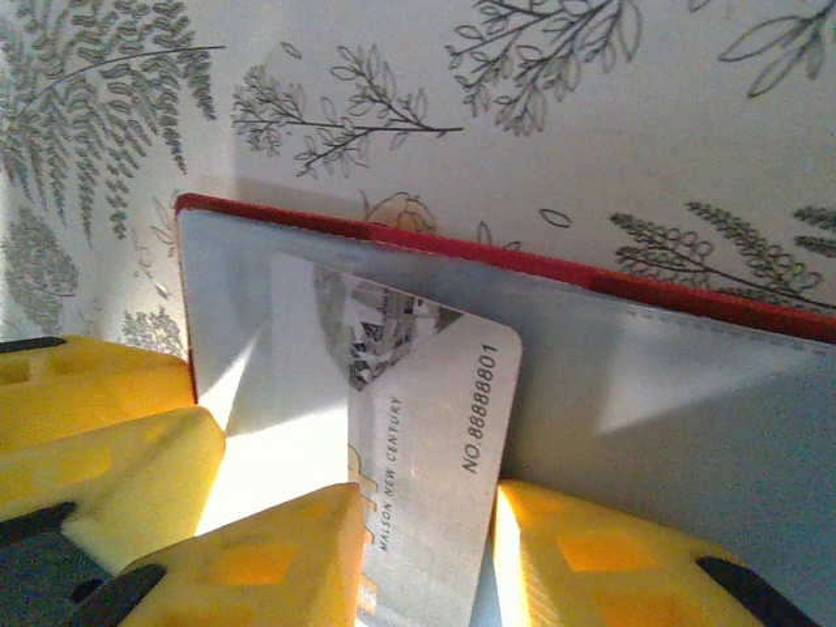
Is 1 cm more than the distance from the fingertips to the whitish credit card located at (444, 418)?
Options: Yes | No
No
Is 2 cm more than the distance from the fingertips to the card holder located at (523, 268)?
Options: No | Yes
No
